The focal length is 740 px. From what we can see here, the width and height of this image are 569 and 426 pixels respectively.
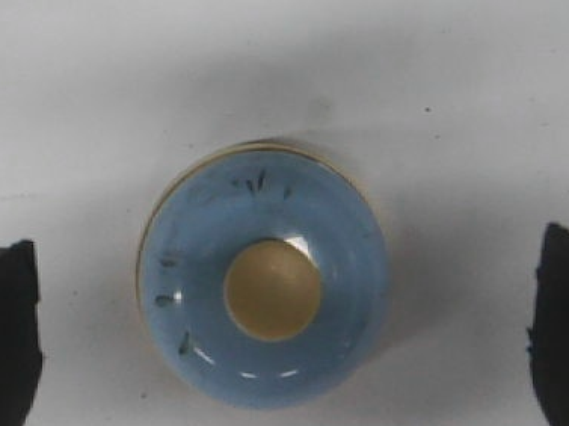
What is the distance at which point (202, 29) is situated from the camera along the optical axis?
19.6cm

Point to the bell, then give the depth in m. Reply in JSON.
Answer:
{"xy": [263, 274], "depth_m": 0.158}

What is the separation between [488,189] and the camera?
0.666ft

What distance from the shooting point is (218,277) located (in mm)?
160

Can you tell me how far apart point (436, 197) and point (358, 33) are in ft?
0.16

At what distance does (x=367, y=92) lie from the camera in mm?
200

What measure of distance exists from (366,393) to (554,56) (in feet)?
0.34

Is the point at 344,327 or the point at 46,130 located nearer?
the point at 344,327

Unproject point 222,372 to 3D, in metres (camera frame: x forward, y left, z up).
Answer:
(0.163, 0.013, -0.033)

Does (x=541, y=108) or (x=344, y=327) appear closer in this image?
(x=344, y=327)

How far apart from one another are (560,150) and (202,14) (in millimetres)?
105

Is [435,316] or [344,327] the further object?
[435,316]

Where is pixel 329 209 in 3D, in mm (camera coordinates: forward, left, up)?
(165, -10, 1)

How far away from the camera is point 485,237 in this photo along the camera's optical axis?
20.4cm

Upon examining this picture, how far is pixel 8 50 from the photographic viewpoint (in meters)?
0.19

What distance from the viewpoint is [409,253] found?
0.20 meters

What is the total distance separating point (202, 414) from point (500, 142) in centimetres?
10.7

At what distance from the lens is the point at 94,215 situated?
19.5cm
